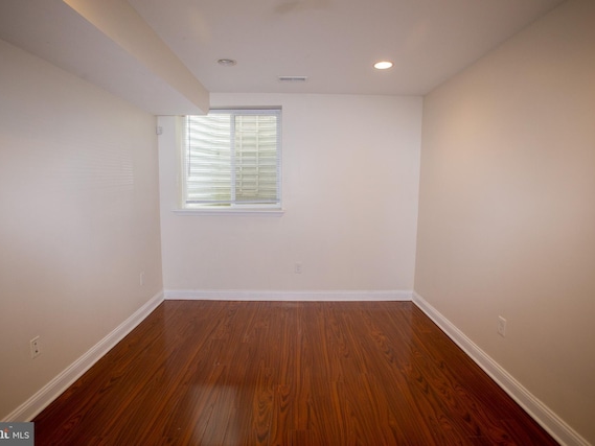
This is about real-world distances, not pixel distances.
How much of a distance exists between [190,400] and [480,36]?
9.85 ft

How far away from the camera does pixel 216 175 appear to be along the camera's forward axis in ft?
10.9

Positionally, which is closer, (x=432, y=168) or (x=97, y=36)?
(x=97, y=36)

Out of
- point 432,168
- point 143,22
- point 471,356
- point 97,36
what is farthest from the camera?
point 432,168

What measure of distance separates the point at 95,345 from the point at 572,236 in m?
3.18

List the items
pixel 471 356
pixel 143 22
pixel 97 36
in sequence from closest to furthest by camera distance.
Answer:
1. pixel 97 36
2. pixel 143 22
3. pixel 471 356

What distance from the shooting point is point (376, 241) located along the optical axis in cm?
330

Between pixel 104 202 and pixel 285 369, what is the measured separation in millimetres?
1934

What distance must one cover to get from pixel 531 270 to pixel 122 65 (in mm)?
2823

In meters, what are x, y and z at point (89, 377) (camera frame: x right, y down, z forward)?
(-1.46, 1.08, 1.97)

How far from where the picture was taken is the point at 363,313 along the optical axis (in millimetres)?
3032

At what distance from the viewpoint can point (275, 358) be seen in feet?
7.20

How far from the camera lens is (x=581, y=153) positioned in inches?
56.3

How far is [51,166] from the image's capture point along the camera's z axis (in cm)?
175

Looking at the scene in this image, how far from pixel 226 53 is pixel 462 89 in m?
1.97

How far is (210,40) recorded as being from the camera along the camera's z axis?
1980 mm

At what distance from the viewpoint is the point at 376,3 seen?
62.4 inches

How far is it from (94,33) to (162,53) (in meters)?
0.65

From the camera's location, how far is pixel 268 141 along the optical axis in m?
3.29

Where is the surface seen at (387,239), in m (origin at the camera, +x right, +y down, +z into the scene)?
(1.05, 0.20, 3.30)

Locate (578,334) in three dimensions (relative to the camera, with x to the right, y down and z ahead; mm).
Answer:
(1418, 565, 1433)

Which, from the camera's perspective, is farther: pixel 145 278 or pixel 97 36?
pixel 145 278

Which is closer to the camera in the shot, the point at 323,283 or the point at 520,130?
the point at 520,130
